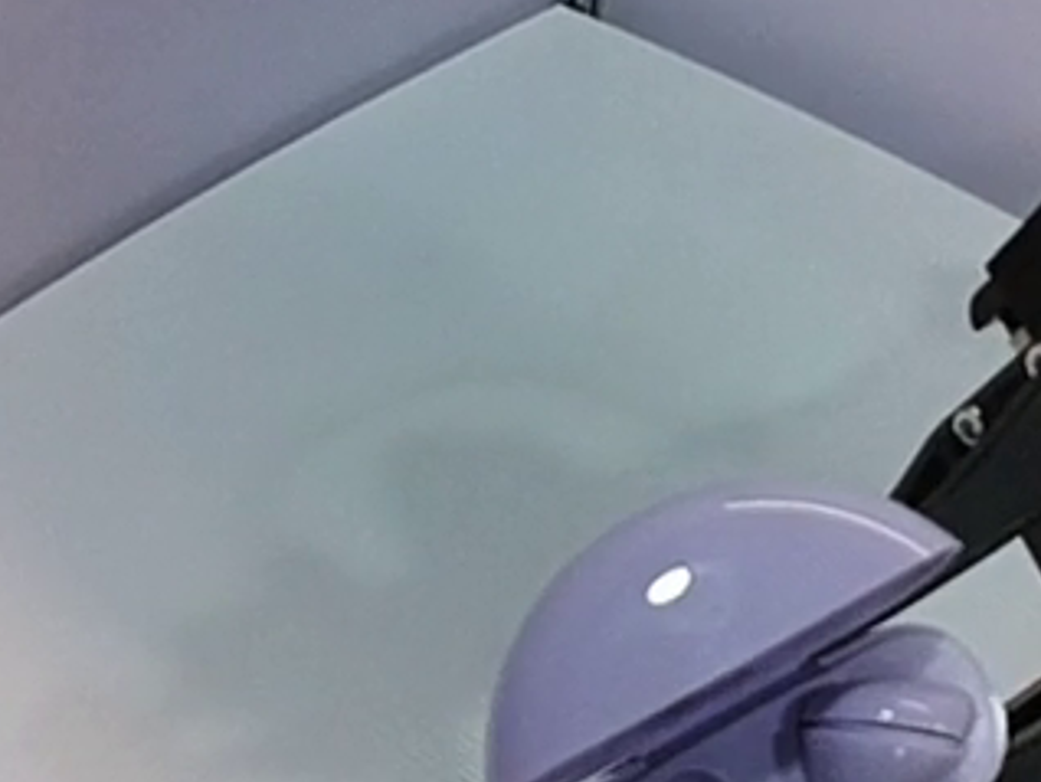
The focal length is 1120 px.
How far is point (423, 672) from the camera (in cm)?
48.0
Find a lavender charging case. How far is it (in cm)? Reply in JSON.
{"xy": [666, 659], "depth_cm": 8.7}
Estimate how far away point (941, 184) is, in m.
0.806
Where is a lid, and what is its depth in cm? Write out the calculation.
Position in the image: (721, 587)
Edges: (635, 519), (743, 707)
Span in pixels = √((743 - 635)² + (707 - 519)²) = 217 px
Real span ≈ 1.9 cm
Depth = focal length · real span / span in pixels = 1120 · 1.9 / 217 = 9.8 cm
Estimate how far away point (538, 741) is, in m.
0.087
